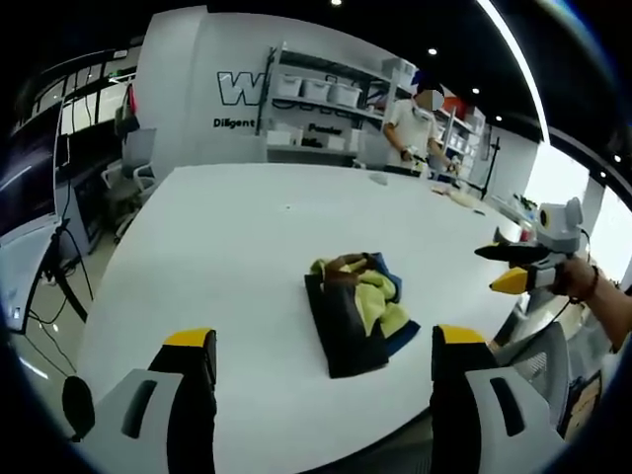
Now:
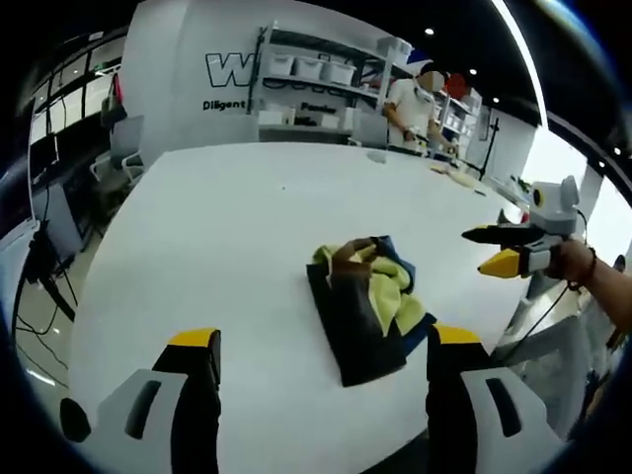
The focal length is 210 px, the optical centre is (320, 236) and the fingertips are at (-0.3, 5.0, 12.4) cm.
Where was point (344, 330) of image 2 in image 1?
[333, 329]
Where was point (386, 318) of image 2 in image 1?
[369, 320]
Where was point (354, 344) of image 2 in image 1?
[340, 341]
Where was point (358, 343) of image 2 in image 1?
[344, 341]
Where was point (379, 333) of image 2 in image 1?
[362, 332]
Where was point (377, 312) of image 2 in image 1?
[362, 314]
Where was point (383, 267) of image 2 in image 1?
[371, 278]
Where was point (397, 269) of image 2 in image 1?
[383, 280]
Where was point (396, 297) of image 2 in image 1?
[380, 303]
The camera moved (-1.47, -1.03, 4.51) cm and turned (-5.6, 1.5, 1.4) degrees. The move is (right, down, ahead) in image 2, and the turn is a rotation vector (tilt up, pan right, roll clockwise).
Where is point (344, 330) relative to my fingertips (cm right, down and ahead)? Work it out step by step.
Same point in image 1: (333, 329)
Lens distortion: small
With the camera's turn undone = (333, 329) rotated by (5.6, -1.5, -1.4) degrees = (329, 305)
Disparity in y = 305 - 330 = -25 px
Pixels from centre = 305 - 236 = 69 px
Depth = (focal length * move down - pixels from centre * move ahead) / disparity = (210 * (-1.03) - 69 * 4.51) / (-25) = (-216.3 - 311.19) / (-25) = -527.49 / (-25) = 21.1 cm
Right of the camera ~ 2.6 cm
Down from the camera ~ 10.1 cm
From the fingertips = (right, down, depth) - fingertips = (2.6, 10.1, 21.1) - (-0.3, 5.0, 12.4) = (2.9, 5.1, 8.7) cm
Is that point where the fingertips would close? no
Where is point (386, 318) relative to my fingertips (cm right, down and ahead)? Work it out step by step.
Same point in image 1: (369, 320)
Lens distortion: small
With the camera's turn undone = (369, 320) rotated by (5.6, -1.5, -1.4) degrees = (363, 296)
Disparity in x = 363 - 386 = -23 px
Pixels from centre = 363 - 320 = 43 px
Depth = (focal length * move right - pixels from centre * move ahead) / disparity = (210 * (-1.47) - 43 * 4.51) / (-23) = (-308.7 - 193.93) / (-23) = -502.63 / (-23) = 21.9 cm
Right of the camera ~ 7.5 cm
Down from the camera ~ 9.3 cm
From the fingertips = (right, down, depth) - fingertips = (7.5, 9.3, 21.9) - (-0.3, 5.0, 12.4) = (7.8, 4.3, 9.5) cm
Is that point where the fingertips would close? no
